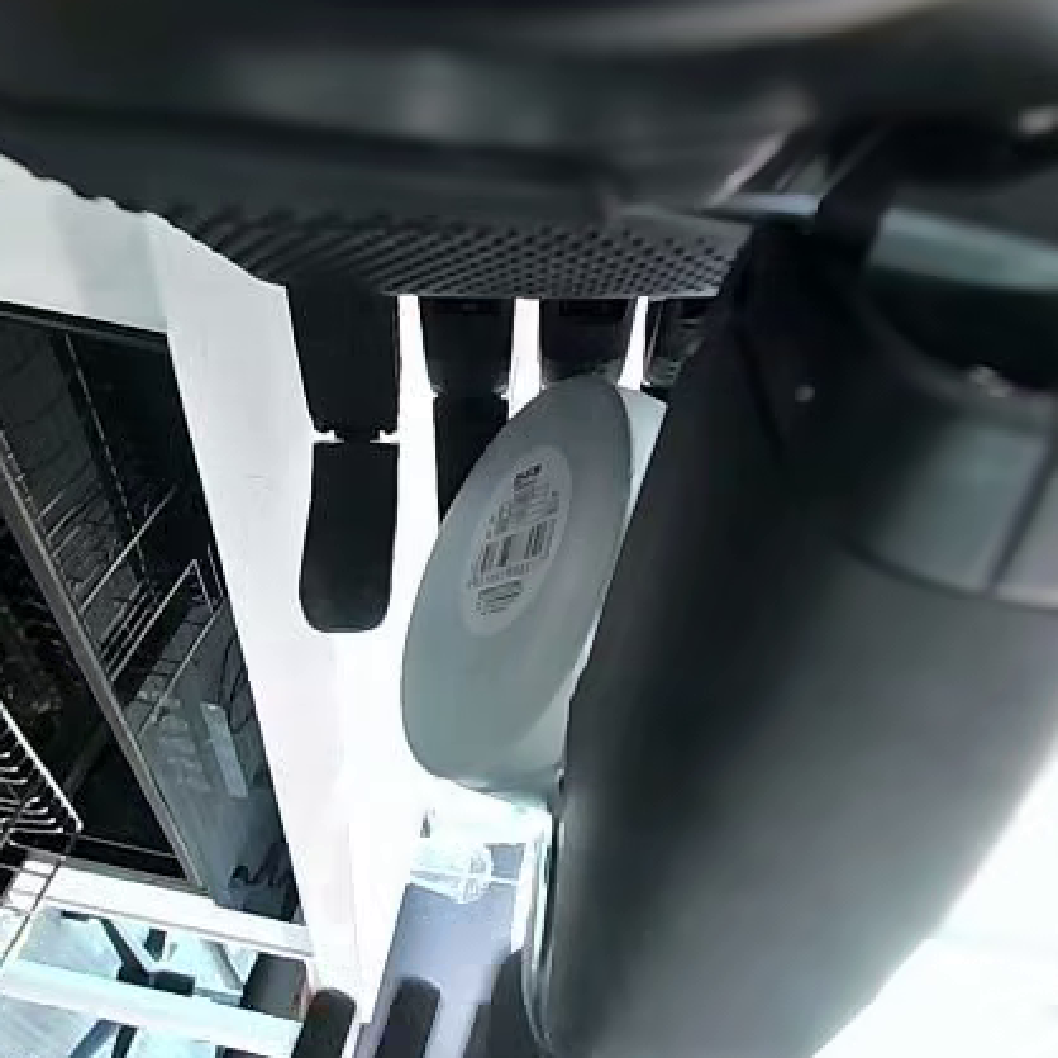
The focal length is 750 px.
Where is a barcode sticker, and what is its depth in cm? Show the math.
Location: (522, 527)
Opposite edges: (491, 631), (544, 449)
Apparent span = √((544 − 491)² + (631 − 449)²) = 190 px
Actual span ≈ 2.9 cm
Distance from the camera = focal length × actual span ÷ apparent span = 750 × 2.9 ÷ 190 = 11.4 cm
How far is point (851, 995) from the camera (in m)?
0.065
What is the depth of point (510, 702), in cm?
10.1
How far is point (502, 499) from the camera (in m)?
0.122
